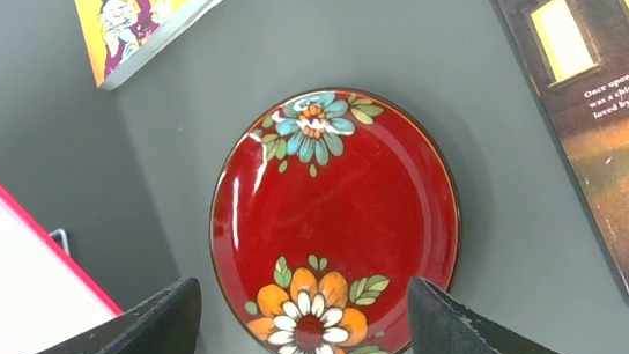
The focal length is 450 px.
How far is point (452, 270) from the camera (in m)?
0.218
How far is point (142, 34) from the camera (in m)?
0.330
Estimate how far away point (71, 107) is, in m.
0.397
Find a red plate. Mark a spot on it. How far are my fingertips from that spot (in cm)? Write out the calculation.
Where the fingertips would meet: at (303, 286), depth ~ 14.9 cm
Red plate: at (335, 204), depth ~ 25.9 cm
Ahead = object depth - fingertip depth = 25.9 - 14.9 = 11.0 cm
Right of the fingertips ~ 1.6 cm
Down from the fingertips ~ -3.2 cm
Total distance = sqrt(ahead**2 + right**2 + down**2) = sqrt(11.0**2 + 1.6**2 + (-3.2)**2) = 11.6 cm
